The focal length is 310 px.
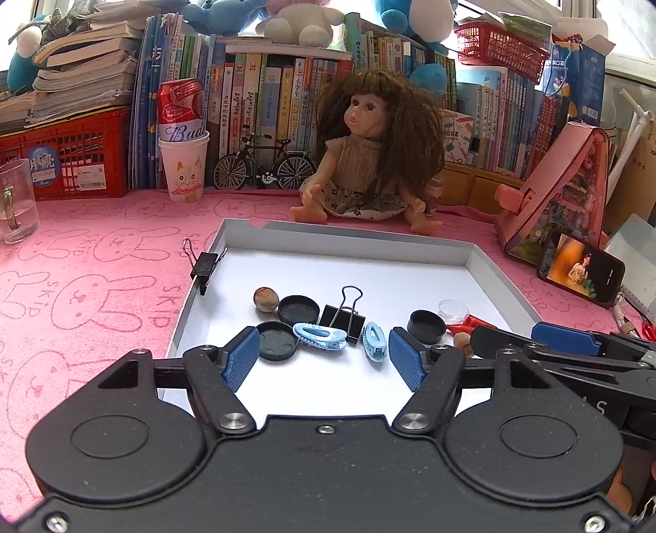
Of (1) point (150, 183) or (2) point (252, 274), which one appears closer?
(2) point (252, 274)

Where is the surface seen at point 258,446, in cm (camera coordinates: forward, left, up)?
(5.2, 1.4, -3.8)

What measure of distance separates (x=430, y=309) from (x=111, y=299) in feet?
0.972

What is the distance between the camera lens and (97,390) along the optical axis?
2.31 inches

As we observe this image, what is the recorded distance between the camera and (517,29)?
1.241 ft

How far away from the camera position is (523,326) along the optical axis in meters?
0.252

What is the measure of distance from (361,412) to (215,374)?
0.429 feet

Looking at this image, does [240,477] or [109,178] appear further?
[109,178]

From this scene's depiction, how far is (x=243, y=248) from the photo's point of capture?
12.57 inches

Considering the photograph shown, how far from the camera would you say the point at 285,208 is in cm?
44.3

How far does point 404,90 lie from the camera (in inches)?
13.74

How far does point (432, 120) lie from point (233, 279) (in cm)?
32.5

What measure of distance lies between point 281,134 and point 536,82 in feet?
1.927

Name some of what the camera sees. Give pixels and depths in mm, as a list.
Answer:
- white tray [487,269]: 322 mm
- black binder clip [342,321]: 229 mm

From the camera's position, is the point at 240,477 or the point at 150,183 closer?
the point at 240,477

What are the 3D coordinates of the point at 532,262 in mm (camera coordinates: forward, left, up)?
(400, -323, -6)

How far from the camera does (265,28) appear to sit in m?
0.413

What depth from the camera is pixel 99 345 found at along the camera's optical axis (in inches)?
7.01
